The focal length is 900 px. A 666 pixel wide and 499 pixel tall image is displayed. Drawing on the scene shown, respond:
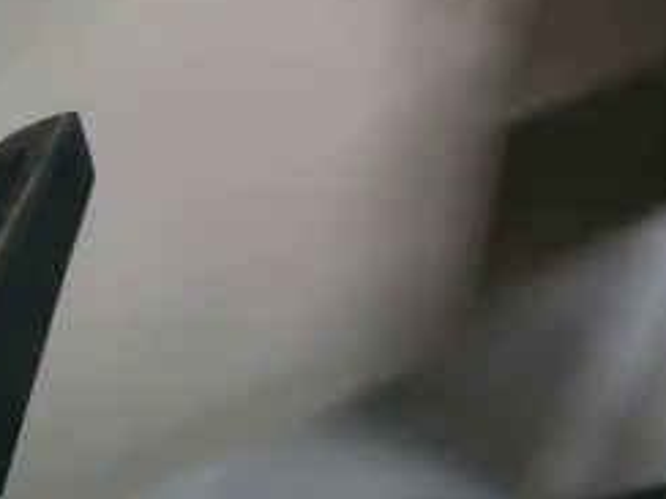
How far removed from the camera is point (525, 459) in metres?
0.885

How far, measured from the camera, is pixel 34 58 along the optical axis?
0.340 m

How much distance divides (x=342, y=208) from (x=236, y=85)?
0.494 ft

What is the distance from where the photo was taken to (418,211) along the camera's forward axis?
0.601 meters

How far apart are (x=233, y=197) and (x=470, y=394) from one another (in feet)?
1.649

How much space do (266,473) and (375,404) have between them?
127mm

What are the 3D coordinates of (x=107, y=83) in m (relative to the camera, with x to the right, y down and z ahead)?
(-0.094, -0.071, 0.372)

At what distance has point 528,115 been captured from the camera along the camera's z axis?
576mm

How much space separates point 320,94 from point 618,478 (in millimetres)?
593

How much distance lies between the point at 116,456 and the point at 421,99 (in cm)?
36.4

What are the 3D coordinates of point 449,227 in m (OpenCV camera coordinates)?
(0.085, -0.017, 0.643)

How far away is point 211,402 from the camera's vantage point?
0.682 m

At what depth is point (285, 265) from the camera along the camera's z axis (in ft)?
1.875

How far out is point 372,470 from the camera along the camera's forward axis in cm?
87.4

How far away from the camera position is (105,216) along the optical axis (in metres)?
0.444

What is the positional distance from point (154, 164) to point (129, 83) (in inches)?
2.40

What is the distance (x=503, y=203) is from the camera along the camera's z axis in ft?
2.168

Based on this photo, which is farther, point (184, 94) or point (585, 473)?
point (585, 473)

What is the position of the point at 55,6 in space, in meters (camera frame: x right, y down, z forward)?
(-0.102, -0.090, 0.324)
